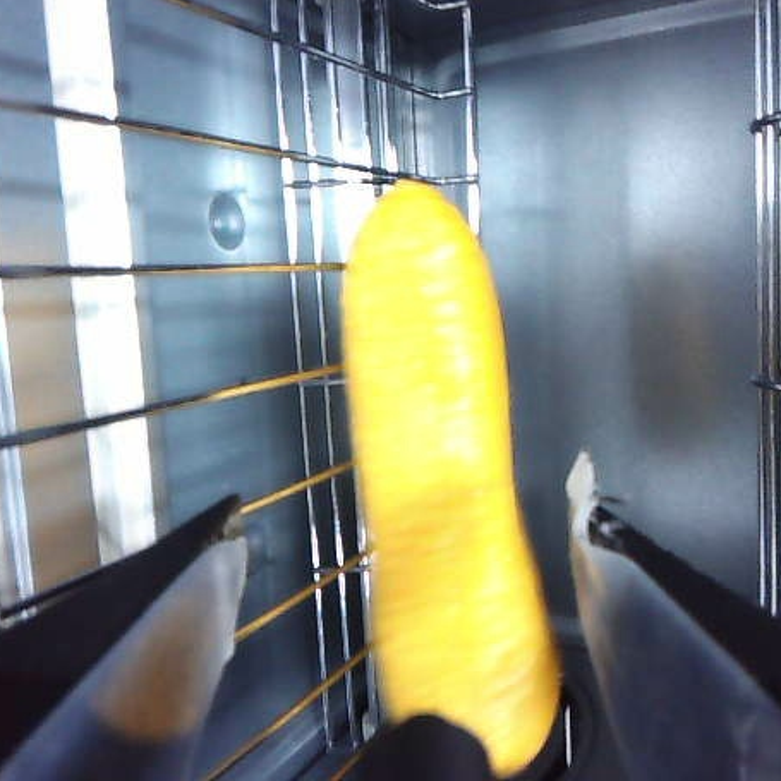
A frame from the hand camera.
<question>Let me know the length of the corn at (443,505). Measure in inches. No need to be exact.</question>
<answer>I'd guess 4 in.</answer>
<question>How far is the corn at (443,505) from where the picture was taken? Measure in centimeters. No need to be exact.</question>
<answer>The depth is 13 cm.</answer>
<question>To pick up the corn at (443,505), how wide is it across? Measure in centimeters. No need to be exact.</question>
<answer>Roughly 3 cm.</answer>
